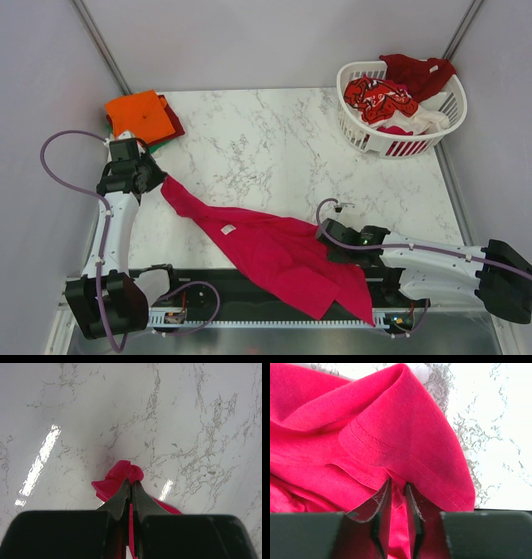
deeper object, the table at [82, 404] vs pixel [218, 375]: pixel [218, 375]
camera range to pixel [4, 522] (cm): 24.7
depth of pixel [76, 506] (cm): 28.1
pixel [39, 422] camera depth (cm): 23.9
pixel [113, 404] depth (cm): 27.1
depth of pixel [223, 454] (cm): 37.7
